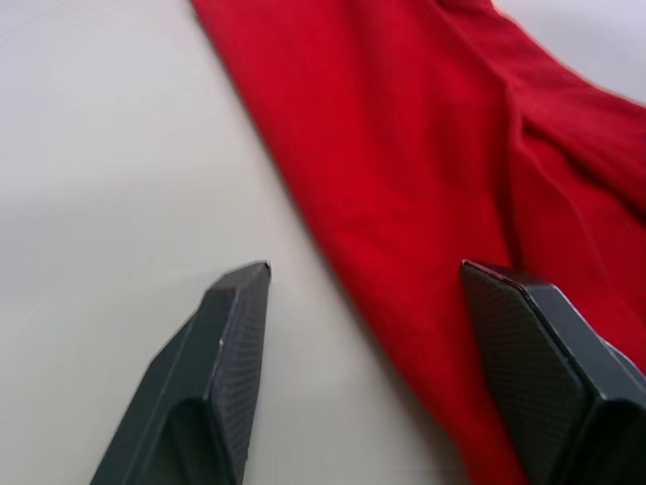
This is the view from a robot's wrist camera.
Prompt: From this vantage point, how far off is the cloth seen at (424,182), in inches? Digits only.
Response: 4.4

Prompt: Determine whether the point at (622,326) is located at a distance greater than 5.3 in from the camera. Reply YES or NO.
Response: NO.

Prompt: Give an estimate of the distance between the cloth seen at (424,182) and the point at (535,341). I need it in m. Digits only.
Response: 0.058

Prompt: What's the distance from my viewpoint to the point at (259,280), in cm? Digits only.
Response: 8.0

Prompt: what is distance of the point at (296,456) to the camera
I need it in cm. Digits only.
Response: 8.1

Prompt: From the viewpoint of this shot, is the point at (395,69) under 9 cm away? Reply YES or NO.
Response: NO.

